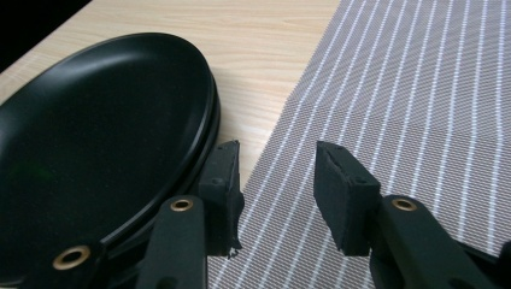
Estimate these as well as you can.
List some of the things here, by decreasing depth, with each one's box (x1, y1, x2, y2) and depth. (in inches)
- black oval plate: [0, 33, 219, 284], 9.0 in
- gray striped placemat: [208, 0, 511, 288], 7.8 in

